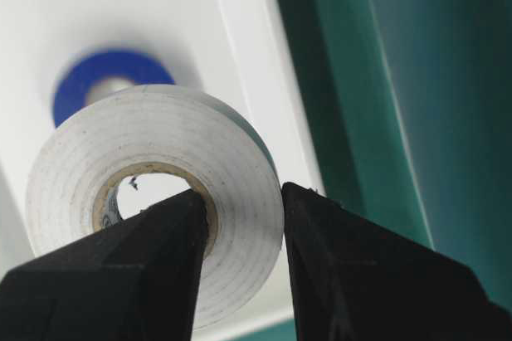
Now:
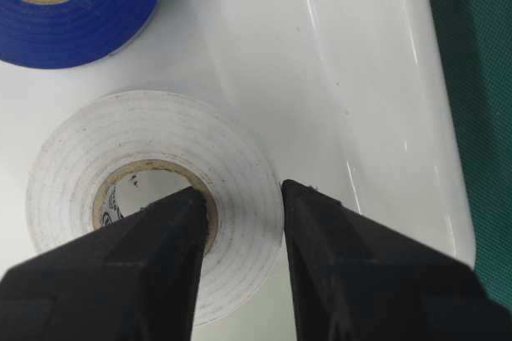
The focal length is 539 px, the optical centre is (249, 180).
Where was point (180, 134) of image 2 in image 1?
moved
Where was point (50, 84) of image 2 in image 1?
hidden
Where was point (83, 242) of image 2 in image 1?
on the gripper
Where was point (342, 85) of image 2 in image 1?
hidden
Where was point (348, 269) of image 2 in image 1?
on the gripper
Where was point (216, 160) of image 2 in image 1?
moved
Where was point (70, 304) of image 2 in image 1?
on the gripper
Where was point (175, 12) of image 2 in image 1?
hidden
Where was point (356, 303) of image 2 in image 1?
on the gripper
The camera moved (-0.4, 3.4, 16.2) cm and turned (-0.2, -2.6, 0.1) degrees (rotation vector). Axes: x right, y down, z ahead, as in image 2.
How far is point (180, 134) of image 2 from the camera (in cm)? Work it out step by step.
Same point in image 1: it moved, so can't triangulate
Depth ~ 13.1 cm
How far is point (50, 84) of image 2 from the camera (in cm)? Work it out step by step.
Same point in image 1: hidden, so can't triangulate
Depth ~ 19.0 cm
